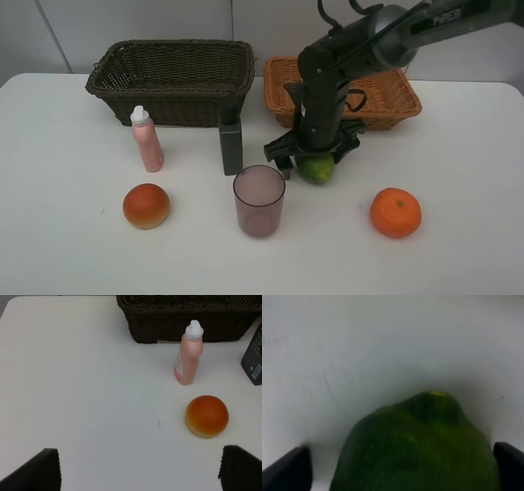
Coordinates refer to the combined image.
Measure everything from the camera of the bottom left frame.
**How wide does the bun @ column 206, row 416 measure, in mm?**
67

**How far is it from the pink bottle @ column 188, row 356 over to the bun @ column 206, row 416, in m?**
0.106

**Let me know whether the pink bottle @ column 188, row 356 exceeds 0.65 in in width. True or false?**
True

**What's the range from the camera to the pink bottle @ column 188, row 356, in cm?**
42.0

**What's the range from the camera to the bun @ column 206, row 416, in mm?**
385

